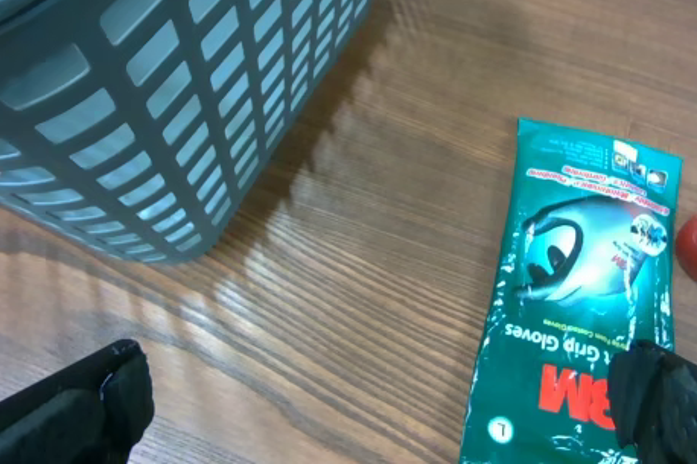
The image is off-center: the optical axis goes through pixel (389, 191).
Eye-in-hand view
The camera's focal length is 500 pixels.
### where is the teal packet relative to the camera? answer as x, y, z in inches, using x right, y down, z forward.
(5.5, 3.0, 14.0)

